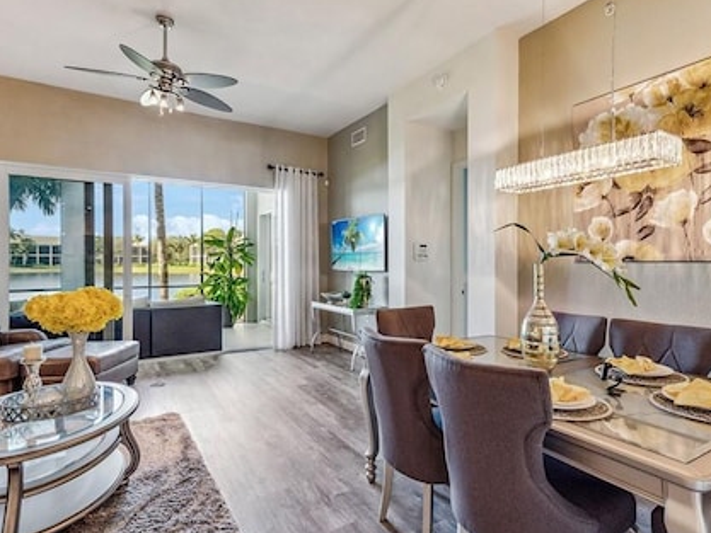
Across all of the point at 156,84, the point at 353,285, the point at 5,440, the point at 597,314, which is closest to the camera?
the point at 5,440

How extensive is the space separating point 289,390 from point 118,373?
146 centimetres

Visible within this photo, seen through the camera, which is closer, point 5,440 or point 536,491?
point 536,491

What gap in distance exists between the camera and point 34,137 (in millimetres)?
4721

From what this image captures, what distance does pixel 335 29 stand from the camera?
3.38m

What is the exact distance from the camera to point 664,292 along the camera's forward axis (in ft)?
8.01

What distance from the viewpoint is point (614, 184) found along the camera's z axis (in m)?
2.65

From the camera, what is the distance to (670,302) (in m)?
2.41

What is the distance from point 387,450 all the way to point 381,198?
363 centimetres

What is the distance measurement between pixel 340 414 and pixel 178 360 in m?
2.93

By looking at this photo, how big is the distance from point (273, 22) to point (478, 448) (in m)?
3.37

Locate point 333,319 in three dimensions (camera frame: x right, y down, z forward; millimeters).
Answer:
(-272, 763, 6156)

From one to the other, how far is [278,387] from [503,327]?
2.27m

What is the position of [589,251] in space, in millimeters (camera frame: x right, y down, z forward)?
(1025, -67, 1726)

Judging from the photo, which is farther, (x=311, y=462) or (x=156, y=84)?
(x=156, y=84)

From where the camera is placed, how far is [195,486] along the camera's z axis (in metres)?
2.39

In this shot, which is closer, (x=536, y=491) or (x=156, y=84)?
(x=536, y=491)

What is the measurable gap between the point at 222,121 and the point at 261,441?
4.24 m

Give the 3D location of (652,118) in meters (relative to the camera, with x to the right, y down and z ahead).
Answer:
(1.88, -0.94, 2.45)

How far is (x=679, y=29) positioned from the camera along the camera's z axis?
2339mm

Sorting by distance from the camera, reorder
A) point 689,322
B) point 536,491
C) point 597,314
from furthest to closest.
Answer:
1. point 597,314
2. point 689,322
3. point 536,491

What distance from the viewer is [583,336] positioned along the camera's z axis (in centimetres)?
233

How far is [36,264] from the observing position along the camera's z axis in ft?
16.1
